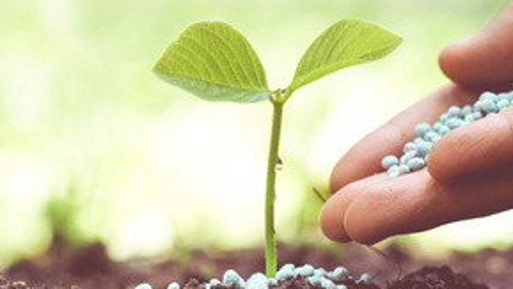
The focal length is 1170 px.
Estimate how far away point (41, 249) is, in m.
0.454
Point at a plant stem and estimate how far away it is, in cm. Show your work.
Location: (272, 183)
Edges: (268, 277), (277, 91)
Size in the image = √((277 - 268)² + (277 - 91)²) = 186 px
Physical size ≈ 5.2 cm
Distance = focal length × physical size / size in the image = 1170 × 5.2 / 186 = 32.7 cm
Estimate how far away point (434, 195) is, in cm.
33.9
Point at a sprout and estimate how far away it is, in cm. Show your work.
Location: (247, 82)
Edges: (162, 78), (400, 43)
Size in the image = √((400 - 162)² + (78 - 43)²) = 241 px
Physical size ≈ 6.8 cm
Distance = focal length × physical size / size in the image = 1170 × 6.8 / 241 = 33.0 cm
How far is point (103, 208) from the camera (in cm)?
47.6
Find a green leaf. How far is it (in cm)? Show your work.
Location: (213, 64)
Edges: (165, 50), (267, 82)
Size in the image = √((267 - 165)² + (82 - 50)²) = 107 px
Physical size ≈ 3.0 cm
Distance = focal length × physical size / size in the image = 1170 × 3.0 / 107 = 32.8 cm
